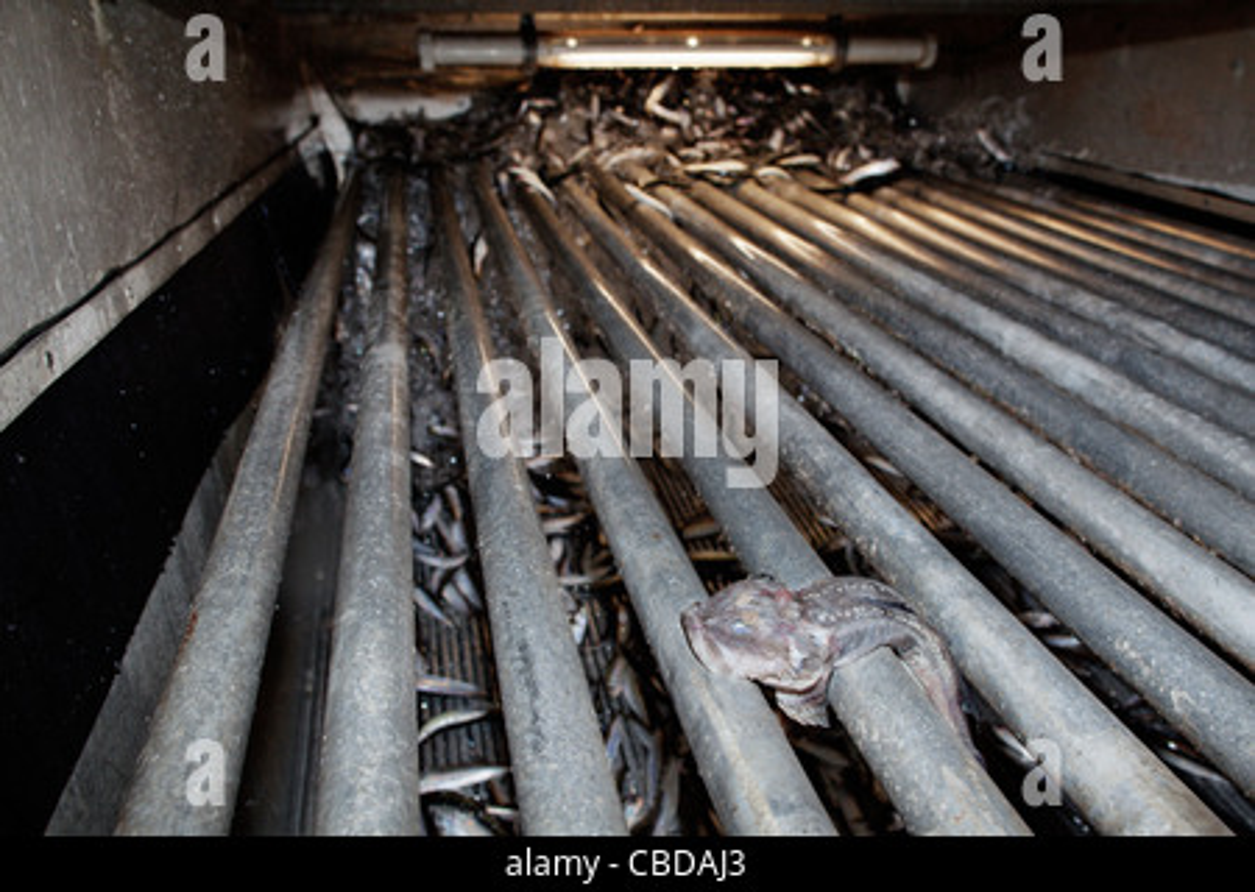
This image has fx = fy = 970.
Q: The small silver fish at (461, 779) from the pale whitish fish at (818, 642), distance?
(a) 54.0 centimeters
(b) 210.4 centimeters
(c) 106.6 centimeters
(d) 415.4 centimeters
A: a
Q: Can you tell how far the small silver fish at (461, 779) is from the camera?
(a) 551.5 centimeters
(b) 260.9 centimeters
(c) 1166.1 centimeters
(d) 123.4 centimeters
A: d
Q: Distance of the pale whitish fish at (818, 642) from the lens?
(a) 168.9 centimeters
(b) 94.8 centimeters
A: b
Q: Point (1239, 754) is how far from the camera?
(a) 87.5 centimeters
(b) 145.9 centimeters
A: a
